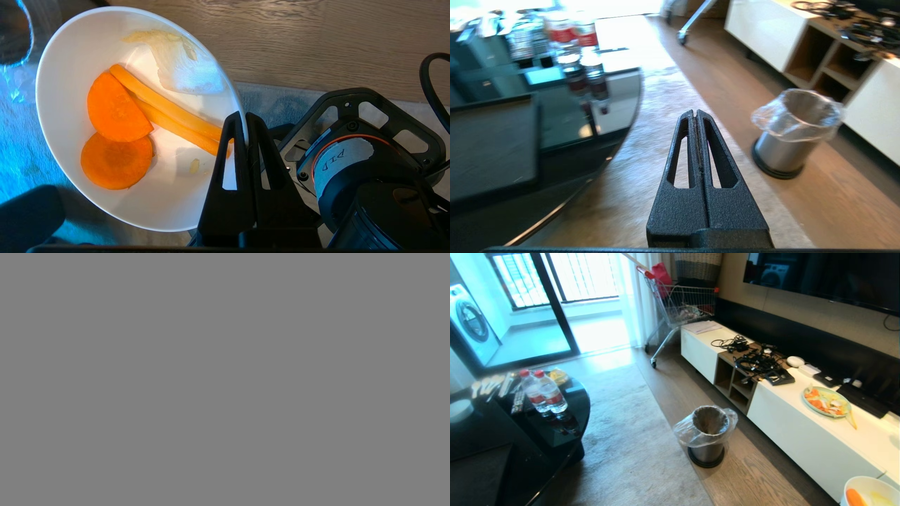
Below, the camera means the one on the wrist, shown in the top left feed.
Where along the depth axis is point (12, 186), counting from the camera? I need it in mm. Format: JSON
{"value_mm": 1121}
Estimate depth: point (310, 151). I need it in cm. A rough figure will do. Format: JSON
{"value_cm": 26}
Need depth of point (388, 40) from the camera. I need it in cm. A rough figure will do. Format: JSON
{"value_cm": 65}
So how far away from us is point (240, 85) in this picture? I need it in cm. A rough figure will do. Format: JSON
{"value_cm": 77}
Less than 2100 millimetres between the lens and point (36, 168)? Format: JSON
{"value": true}
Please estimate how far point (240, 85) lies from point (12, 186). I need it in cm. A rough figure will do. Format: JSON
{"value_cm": 126}
